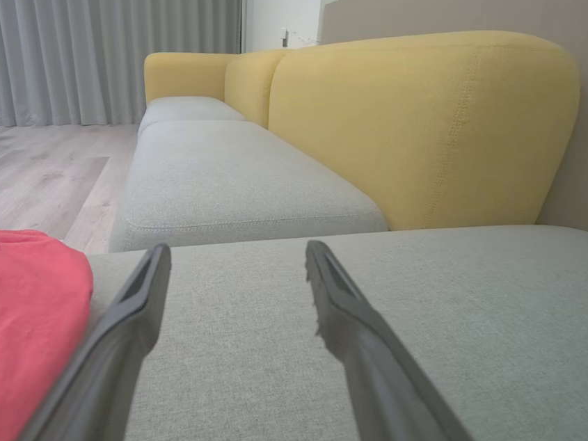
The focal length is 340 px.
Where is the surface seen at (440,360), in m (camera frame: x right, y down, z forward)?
(0.118, 0.115, 0.296)

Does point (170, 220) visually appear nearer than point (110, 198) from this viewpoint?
Yes

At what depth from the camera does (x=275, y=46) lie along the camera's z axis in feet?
8.090

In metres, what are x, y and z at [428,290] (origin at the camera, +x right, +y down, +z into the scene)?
(0.141, 0.075, 0.389)

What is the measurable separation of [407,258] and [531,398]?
8.07 inches

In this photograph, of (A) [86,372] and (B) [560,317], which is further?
(B) [560,317]

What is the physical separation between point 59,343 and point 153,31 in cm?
370.7

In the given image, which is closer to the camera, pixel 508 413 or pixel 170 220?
pixel 508 413

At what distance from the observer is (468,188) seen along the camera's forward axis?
704 mm

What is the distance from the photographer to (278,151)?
40.50 inches

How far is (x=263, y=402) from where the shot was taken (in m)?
0.239

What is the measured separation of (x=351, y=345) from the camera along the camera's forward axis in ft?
0.251

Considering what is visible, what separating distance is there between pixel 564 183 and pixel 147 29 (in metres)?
3.518

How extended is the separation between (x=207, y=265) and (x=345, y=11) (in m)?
1.585

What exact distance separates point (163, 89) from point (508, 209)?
100.84 inches

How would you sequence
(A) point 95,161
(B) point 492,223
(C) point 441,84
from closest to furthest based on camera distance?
(C) point 441,84 → (B) point 492,223 → (A) point 95,161

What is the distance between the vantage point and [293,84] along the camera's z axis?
1.327 metres

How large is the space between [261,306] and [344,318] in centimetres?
26.5

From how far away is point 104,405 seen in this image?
0.058 m

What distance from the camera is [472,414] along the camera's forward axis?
25.6 centimetres

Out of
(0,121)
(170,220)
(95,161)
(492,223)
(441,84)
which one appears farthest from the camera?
(0,121)

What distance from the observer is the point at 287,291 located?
1.178ft

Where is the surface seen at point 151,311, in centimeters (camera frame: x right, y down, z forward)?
(-3.5, 2.3, 8.0)
